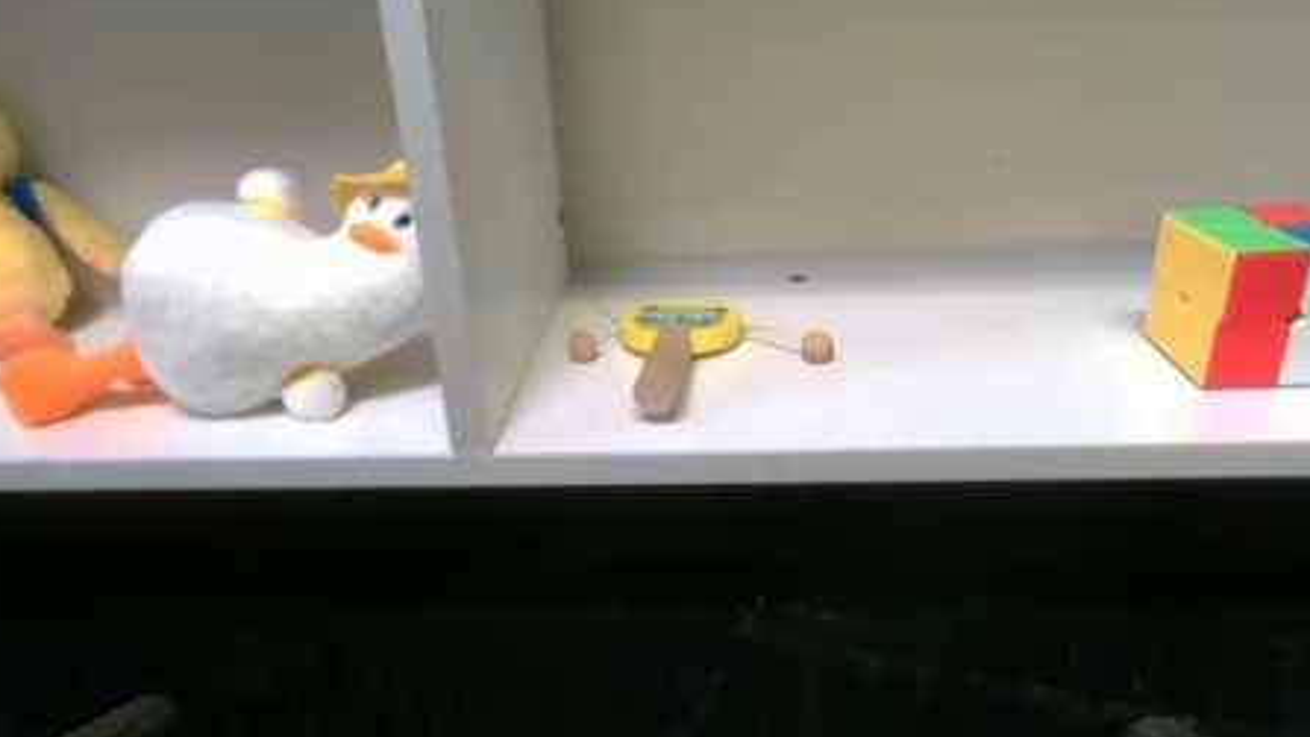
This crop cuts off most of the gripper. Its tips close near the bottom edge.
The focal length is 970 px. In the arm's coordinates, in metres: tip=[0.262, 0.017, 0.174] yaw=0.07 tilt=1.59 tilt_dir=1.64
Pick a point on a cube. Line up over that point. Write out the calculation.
Cube: at (1264, 295)
Where the gripper would land: below the image
Error right in the image ≈ 0.192 m
Error up in the image ≈ 0.224 m
Image right, in the arm's axes = (cos(yaw), sin(yaw)) = (cos(0.07), sin(0.07)) = (0.998, 0.070)
Image up, in the arm's axes = (-sin(yaw), cos(yaw)) = (-0.070, 0.998)
Move = error right · image right + error up · image up = 0.192 · (0.998, 0.070) + 0.224 · (-0.070, 0.998) = (0.176, 0.237) m
New position = tip + move = (0.262, 0.017) + (0.176, 0.237) = (0.438, 0.254) m
Distance to move = √(0.176² + 0.237²) = 0.295 m
Lined up before the move (within 0.02 m)? 0.295 ≥ 0.02, so no
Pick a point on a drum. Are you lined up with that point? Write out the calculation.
Drum: at (679, 347)
Where the gripper would land: below the image
Error right in the image ≈ 0.000 m
Error up in the image ≈ 0.259 m
Image right, in the arm's axes = (cos(yaw), sin(yaw)) = (cos(0.07), sin(0.07)) = (0.998, 0.070)
Image up, in the arm's axes = (-sin(yaw), cos(yaw)) = (-0.070, 0.998)
Move = error right · image right + error up · image up = 0.000 · (0.998, 0.070) + 0.259 · (-0.070, 0.998) = (-0.018, 0.258) m
New position = tip + move = (0.262, 0.017) + (-0.018, 0.258) = (0.244, 0.275) m
Distance to move = √((-0.018)² + 0.258²) = 0.259 m
Lined up (within 0.02 m)? 0.259 ≥ 0.02, so no
